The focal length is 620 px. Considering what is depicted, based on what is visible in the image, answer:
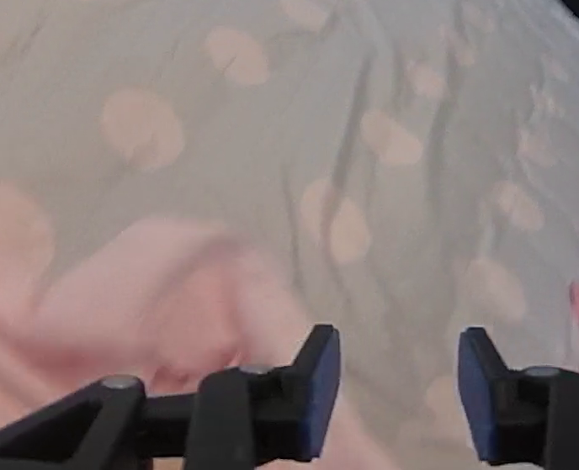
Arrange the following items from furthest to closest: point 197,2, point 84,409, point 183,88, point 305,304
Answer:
point 197,2, point 183,88, point 305,304, point 84,409

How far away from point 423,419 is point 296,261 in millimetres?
149

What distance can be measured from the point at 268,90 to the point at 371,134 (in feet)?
0.367

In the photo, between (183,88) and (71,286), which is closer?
(71,286)

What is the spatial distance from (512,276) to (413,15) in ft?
1.348

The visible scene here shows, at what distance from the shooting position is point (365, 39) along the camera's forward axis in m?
0.710

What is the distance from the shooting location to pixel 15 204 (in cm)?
38.0

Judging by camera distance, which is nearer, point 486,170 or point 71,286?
point 71,286

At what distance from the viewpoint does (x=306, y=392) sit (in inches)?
3.84

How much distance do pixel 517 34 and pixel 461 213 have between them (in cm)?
54.0

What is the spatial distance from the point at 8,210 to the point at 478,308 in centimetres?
39.0

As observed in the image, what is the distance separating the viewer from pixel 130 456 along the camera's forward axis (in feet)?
0.264

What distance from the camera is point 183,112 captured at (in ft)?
1.644

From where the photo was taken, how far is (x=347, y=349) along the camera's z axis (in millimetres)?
442

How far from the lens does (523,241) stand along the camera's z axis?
63.4 centimetres

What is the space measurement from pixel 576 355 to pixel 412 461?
25.2cm

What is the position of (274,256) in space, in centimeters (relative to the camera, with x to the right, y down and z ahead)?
(-1.1, 1.6, 46.0)

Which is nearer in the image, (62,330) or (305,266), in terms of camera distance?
(62,330)

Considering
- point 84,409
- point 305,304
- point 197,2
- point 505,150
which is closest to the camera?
point 84,409

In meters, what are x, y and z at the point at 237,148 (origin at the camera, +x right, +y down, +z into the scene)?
(-0.043, -0.069, 0.508)

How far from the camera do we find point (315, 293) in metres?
0.459

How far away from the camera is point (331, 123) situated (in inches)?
23.09

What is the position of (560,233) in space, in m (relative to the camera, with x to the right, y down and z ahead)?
(0.311, 0.001, 0.681)
